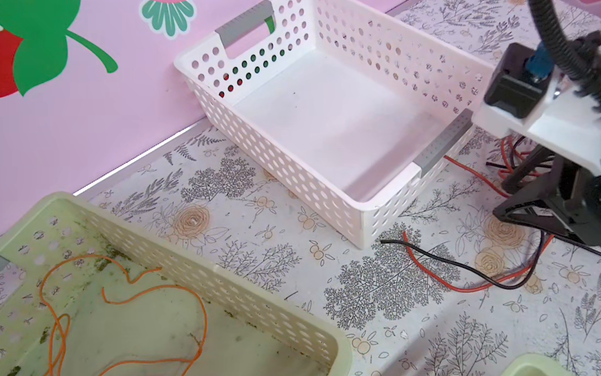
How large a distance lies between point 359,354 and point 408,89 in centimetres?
30.2

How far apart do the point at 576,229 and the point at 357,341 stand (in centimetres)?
19.1

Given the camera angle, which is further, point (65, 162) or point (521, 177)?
point (65, 162)

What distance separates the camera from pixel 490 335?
27.7 centimetres

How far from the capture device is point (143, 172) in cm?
45.6

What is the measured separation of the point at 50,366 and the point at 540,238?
0.457 meters

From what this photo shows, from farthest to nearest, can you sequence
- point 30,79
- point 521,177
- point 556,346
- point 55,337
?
point 30,79 > point 55,337 > point 521,177 > point 556,346

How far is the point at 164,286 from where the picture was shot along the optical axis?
1.169ft

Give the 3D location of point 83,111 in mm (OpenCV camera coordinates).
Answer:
(-234, -76, 438)

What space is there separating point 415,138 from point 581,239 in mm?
207

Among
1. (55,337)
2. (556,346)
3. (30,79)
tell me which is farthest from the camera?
(30,79)

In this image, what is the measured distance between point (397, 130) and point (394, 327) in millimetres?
224

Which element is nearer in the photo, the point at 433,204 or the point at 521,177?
the point at 521,177

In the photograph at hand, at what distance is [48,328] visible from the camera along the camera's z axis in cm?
35.3

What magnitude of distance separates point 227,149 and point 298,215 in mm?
133

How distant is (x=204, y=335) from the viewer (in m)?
0.321

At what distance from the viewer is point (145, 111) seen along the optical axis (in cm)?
47.5

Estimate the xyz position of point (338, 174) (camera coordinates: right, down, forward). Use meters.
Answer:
(0.045, -0.012, 0.403)

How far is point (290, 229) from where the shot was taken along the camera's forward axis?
1.227ft

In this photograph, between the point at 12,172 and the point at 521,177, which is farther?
the point at 12,172

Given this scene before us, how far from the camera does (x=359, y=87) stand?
0.481 metres

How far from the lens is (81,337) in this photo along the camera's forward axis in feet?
1.121

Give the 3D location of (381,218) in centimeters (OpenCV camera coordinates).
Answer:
(7.6, 2.7, 32.0)
